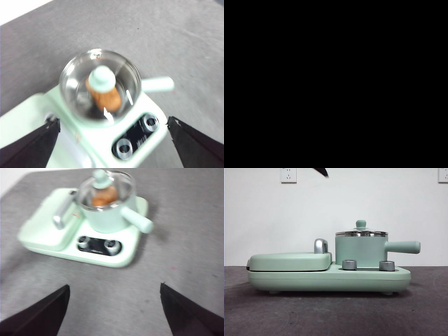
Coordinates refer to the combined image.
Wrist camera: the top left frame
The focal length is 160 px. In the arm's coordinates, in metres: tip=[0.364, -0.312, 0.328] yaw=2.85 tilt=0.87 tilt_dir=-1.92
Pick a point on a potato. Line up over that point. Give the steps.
Potato: pixel (104, 96)
Going straight down, the gripper lands at: (108, 154)
Gap right in the picture ≈ -0.009 m
Gap up in the picture ≈ 0.094 m
Picture right, in the arm's axes = (cos(yaw), sin(yaw)) = (cos(2.85), sin(2.85)) = (-0.958, 0.287)
Picture up, in the arm's axes = (-sin(yaw), cos(yaw)) = (-0.287, -0.958)
Move = gap right × picture right + gap up × picture up = -0.009 × (-0.958, 0.287) + 0.094 × (-0.287, -0.958) = (-0.018, -0.093) m
Target = tip + move = (0.364, -0.312) + (-0.018, -0.093) = (0.346, -0.405) m
Length of the move = √((-0.018)² + (-0.093)²) = 0.095 m
Lined up before the move (within 0.02 m)? 0.095 ≥ 0.02, so no
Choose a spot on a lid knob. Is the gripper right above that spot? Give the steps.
Lid knob: pixel (101, 77)
Going straight down, the gripper lands at: (108, 154)
Gap right in the picture ≈ -0.016 m
Gap up in the picture ≈ 0.107 m
Picture right, in the arm's axes = (cos(yaw), sin(yaw)) = (cos(2.85), sin(2.85)) = (-0.958, 0.287)
Picture up, in the arm's axes = (-sin(yaw), cos(yaw)) = (-0.287, -0.958)
Move = gap right × picture right + gap up × picture up = -0.016 × (-0.958, 0.287) + 0.107 × (-0.287, -0.958) = (-0.015, -0.107) m
Target = tip + move = (0.364, -0.312) + (-0.015, -0.107) = (0.349, -0.419) m
Length of the move = √((-0.015)² + (-0.107)²) = 0.108 m
Lined up (within 0.02 m)? 0.108 ≥ 0.02, so no
